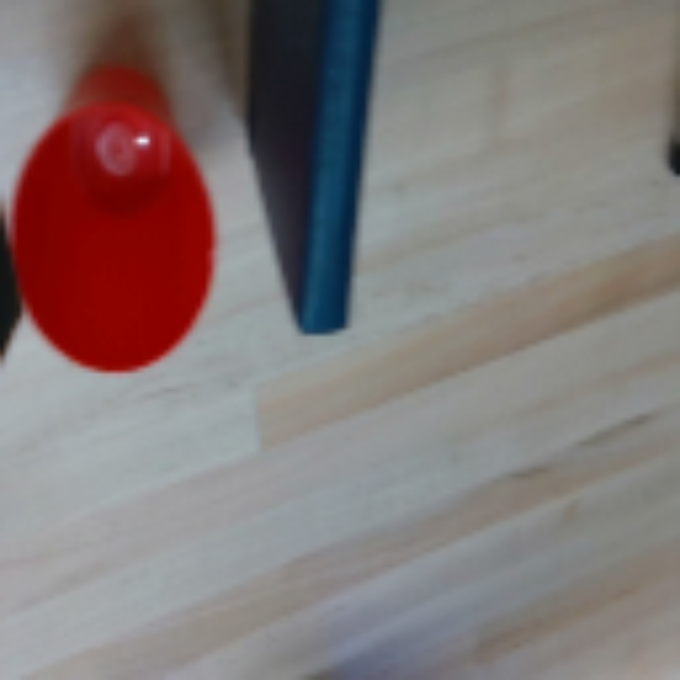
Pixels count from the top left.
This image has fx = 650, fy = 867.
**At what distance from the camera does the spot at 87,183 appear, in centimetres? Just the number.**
34.6

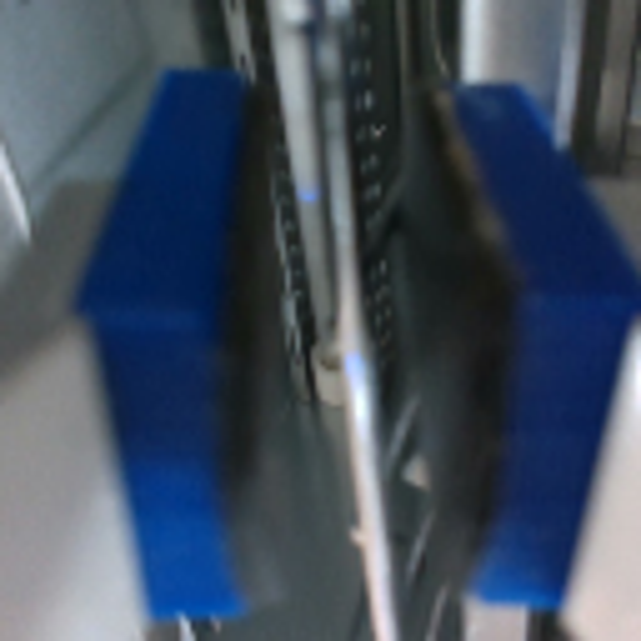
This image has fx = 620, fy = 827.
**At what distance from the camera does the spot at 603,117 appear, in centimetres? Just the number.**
24.7

